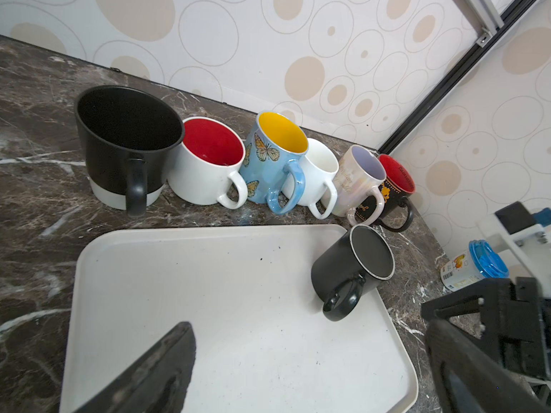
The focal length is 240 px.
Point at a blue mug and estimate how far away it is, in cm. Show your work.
Position in the image: (268, 156)
Opposite edges: (244, 157), (300, 167)
Apparent span = √((300 - 244)² + (167 - 157)²) = 57 px
Actual span ≈ 8.3 cm
Distance = focal length · actual span / apparent span = 240 · 8.3 / 57 = 34.9 cm
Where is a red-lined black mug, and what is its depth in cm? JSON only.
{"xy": [396, 187], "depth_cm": 46.9}
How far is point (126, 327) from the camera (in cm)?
21.9
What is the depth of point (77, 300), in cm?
20.7
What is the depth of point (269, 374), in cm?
26.2
